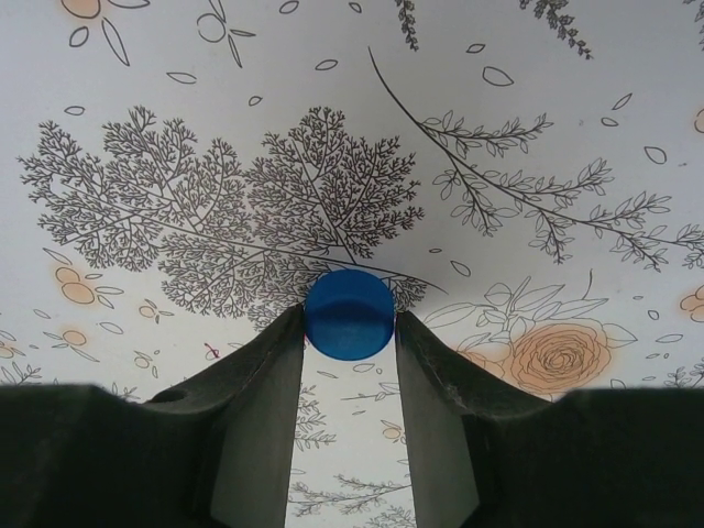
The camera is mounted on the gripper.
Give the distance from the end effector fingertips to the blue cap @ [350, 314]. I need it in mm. The separation between the fingertips and the blue cap @ [350, 314] measures 14 mm.
